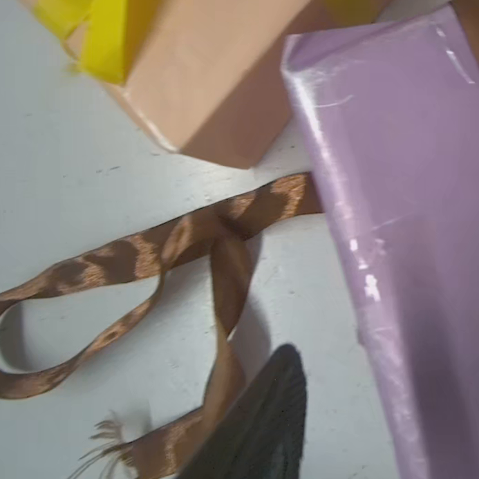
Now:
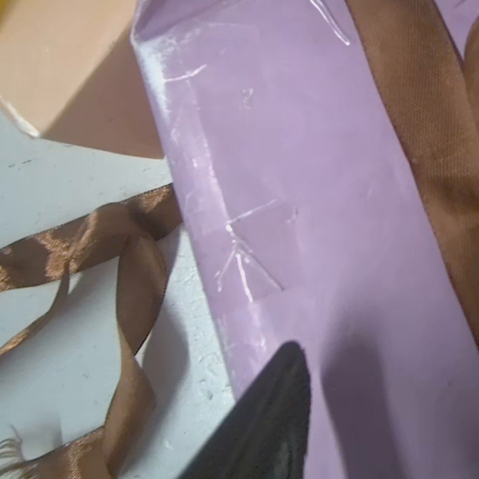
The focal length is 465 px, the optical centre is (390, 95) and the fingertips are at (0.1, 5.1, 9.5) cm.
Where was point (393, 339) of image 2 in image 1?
out of view
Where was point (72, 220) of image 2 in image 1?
[161, 223]
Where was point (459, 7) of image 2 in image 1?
out of view
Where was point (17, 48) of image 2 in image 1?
[156, 73]
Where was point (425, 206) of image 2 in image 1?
out of view
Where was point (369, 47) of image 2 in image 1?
out of view
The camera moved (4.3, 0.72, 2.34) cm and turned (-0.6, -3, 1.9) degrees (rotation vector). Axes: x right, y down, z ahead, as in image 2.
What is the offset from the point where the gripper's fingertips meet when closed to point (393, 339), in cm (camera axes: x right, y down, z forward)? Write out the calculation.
In image 1: out of view, so can't triangulate
Depth ≈ 9.9 cm
Right of the camera ≈ 0.0 cm
Down from the camera ≈ 4.8 cm
From the fingertips = (right, down, depth) - fingertips = (0.0, 4.8, 9.9) - (0.1, 5.1, 9.5) = (-0.1, -0.3, 0.4) cm
Is that point where the fingertips would close? yes
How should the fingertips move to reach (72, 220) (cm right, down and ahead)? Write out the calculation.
In image 1: (161, 223)
Lens distortion: small
Corrected for the turn = (161, 223) rotated by (0.6, 3, -1.9) degrees = (195, 222)
Parallax in x = 195 - 72 = 123 px
Pixels from centre = 195 - 390 = -195 px
Depth = (focal length · move right - pixels from centre · move ahead) / parallax = (465 · 4.3 - (-195) · 2.34) / 123 = (1999.5 - (-456.3)) / 123 = 2455.8 / 123 = 20.0 cm
Right of the camera ≈ -13.8 cm
Down from the camera ≈ 5.0 cm
From the fingertips = (right, down, depth) - fingertips = (-13.8, 5.0, 20.0) - (0.1, 5.1, 9.5) = (-13.9, -0.1, 10.5) cm
Is that point where the fingertips would close? no
